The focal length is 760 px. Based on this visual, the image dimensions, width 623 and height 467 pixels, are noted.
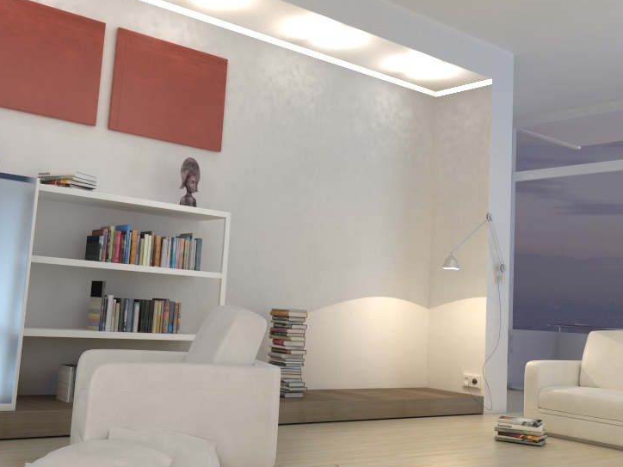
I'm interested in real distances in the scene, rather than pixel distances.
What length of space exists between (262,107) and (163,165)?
1.13 metres

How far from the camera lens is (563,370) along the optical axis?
6445 mm

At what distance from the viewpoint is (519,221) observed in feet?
44.7

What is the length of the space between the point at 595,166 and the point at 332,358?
4.54 metres

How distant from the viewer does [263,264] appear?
6.55 meters

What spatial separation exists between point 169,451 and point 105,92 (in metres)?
3.18

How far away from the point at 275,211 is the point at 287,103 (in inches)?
39.0

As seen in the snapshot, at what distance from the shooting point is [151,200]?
5.36m

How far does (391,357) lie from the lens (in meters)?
7.52

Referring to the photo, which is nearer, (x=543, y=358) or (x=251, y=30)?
(x=251, y=30)

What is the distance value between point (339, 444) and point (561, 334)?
6630mm

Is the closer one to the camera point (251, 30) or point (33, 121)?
point (33, 121)

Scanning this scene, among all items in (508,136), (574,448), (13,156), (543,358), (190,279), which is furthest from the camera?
(543,358)

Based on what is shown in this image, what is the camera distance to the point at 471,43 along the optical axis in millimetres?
7385

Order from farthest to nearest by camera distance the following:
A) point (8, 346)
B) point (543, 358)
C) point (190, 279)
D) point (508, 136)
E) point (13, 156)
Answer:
1. point (543, 358)
2. point (508, 136)
3. point (190, 279)
4. point (13, 156)
5. point (8, 346)

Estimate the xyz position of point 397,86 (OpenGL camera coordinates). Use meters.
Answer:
(0.88, 1.49, -7.73)

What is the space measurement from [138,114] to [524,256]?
9.34 meters

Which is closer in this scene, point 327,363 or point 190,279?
point 190,279

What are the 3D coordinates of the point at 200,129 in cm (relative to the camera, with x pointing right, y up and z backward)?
(-90, 85, -614)

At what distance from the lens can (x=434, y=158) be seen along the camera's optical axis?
8040 mm

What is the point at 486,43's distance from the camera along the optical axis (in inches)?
297

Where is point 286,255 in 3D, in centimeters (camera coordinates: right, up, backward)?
(-22, -19, -671)

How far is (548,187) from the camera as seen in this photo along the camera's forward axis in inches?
535
